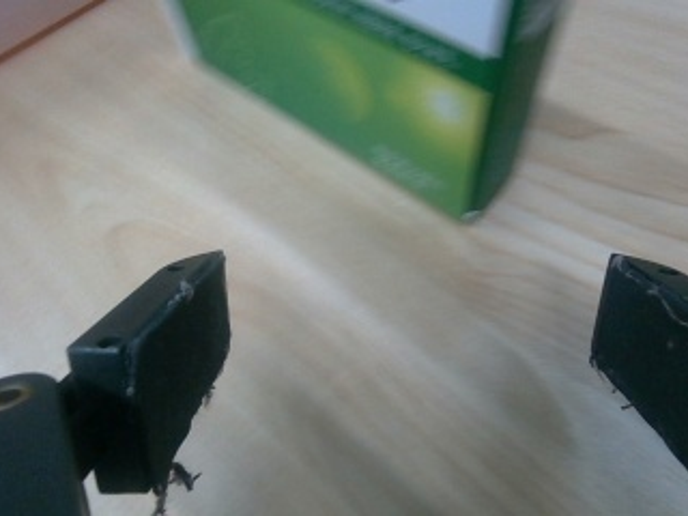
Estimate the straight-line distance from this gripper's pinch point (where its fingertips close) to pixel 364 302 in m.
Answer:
0.02

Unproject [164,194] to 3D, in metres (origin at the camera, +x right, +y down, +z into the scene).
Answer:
(-0.060, -0.021, 0.158)

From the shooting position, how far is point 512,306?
0.410 feet

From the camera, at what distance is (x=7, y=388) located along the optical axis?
6.2 cm

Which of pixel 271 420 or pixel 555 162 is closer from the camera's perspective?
pixel 271 420

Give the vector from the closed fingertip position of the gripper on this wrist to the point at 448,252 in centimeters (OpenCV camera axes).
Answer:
(1.7, -0.8, 2.4)

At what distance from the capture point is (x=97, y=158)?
0.17m

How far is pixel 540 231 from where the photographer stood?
13.6cm

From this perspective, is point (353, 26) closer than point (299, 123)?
Yes

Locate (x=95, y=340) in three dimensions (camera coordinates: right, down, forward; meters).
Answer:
(-0.033, 0.011, 0.064)

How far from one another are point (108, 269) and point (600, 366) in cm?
13.7

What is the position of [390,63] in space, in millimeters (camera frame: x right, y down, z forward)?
(11, -47, 112)

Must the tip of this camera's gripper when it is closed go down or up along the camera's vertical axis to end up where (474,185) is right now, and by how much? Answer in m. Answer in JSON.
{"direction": "up", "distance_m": 0.026}

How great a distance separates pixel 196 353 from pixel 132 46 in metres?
0.18

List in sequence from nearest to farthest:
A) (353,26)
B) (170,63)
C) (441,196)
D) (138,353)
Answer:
(138,353) → (353,26) → (441,196) → (170,63)

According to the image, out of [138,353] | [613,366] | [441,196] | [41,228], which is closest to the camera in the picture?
[138,353]

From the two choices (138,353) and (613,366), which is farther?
(613,366)

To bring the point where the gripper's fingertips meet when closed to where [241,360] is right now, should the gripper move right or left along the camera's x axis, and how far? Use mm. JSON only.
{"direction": "left", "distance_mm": 41}

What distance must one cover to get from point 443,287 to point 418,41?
0.208ft

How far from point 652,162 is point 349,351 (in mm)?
114

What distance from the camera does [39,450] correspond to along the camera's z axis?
5.2cm

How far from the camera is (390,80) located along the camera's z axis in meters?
0.12

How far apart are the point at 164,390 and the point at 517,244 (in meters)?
0.10

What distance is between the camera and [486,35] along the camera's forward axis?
8.8cm

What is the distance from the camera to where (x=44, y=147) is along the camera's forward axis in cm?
17.6

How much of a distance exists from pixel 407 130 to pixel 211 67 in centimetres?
10.1

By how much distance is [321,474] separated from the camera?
0.11m
